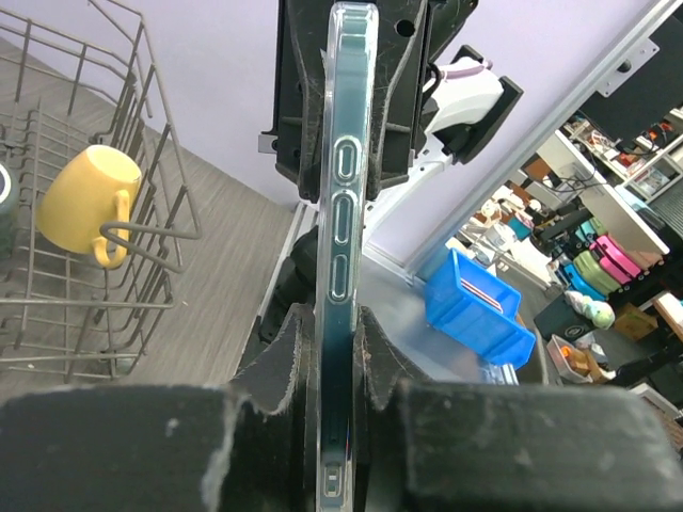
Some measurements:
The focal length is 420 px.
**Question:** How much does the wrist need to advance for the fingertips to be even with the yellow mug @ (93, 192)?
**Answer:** 24.2 cm along the approach axis.

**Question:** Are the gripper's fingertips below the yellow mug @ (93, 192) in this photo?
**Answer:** Yes.

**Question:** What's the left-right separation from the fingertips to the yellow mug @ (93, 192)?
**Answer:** I'd say 24.8 cm to the left.

